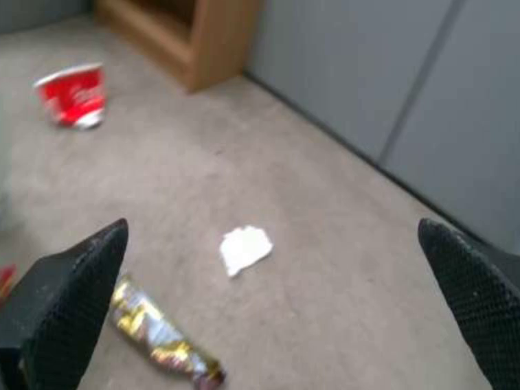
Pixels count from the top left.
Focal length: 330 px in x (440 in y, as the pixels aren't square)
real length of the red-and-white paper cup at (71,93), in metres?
0.136 metres.
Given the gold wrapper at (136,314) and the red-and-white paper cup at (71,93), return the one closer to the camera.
The gold wrapper.
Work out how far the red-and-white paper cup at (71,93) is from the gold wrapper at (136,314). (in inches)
I'd say 18.1 inches.
